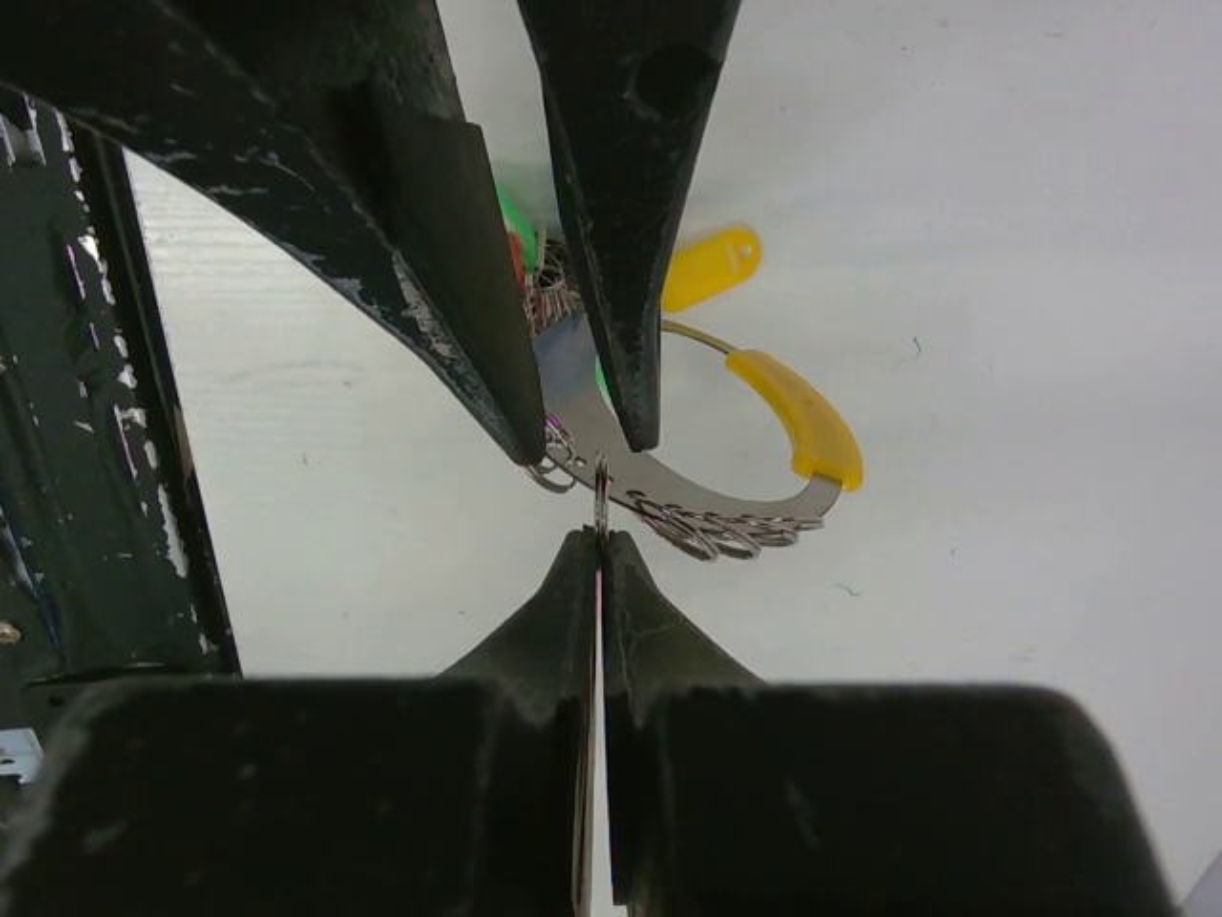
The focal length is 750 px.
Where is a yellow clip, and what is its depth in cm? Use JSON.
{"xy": [722, 258], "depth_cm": 28.9}
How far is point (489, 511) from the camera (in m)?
0.33
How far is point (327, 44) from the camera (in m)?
0.07
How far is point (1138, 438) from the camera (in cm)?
36.9
